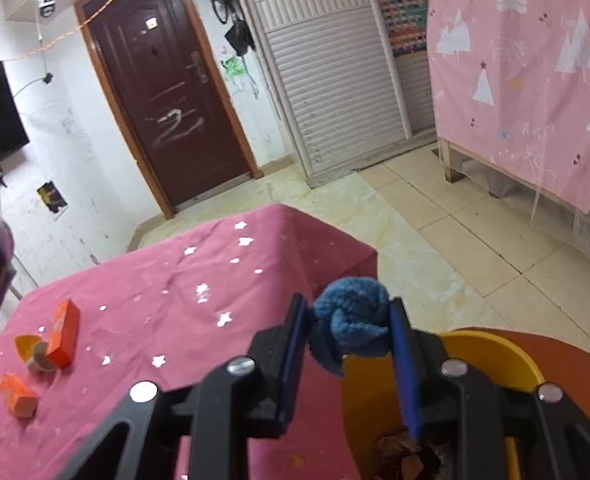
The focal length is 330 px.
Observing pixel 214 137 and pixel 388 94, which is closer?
pixel 388 94

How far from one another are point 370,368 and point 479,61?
4.138 ft

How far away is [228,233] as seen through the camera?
13.16 inches

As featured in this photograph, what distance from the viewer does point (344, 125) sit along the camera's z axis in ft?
6.305

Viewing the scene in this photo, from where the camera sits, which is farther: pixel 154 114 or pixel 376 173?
pixel 154 114

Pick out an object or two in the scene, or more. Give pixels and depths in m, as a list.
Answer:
- bin [489, 362]: 0.255 m
- blue knit wad [352, 325]: 0.104 m

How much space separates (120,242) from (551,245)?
8.833ft

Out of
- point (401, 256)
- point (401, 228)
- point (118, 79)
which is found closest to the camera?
point (401, 256)

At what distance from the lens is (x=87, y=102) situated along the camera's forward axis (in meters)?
2.018

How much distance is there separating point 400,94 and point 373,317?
2.089 m

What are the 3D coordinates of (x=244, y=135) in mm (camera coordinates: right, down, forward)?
(-413, -803, 2430)

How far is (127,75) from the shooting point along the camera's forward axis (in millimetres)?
2052

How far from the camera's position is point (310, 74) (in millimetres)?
1725

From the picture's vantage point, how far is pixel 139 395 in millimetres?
71

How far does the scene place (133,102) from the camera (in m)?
2.165

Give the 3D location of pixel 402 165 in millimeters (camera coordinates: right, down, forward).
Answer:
(669, -468, 1923)

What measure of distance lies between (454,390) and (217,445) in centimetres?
5.7

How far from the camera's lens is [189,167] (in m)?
2.519
